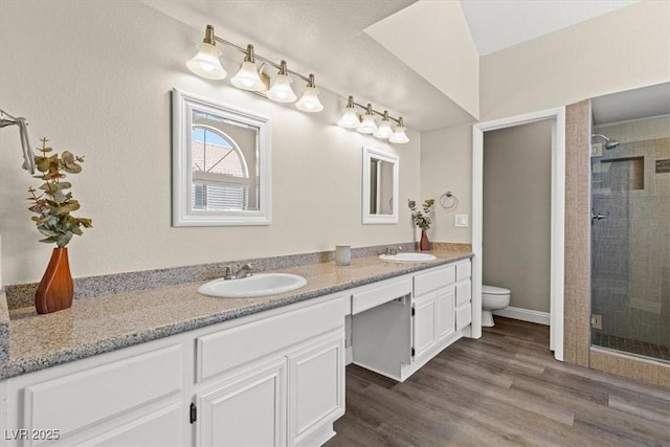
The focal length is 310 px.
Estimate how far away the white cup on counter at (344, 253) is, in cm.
202.5
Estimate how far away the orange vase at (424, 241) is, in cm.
301.2
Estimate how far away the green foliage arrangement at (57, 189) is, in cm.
102.1
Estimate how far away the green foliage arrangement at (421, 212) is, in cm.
304.3
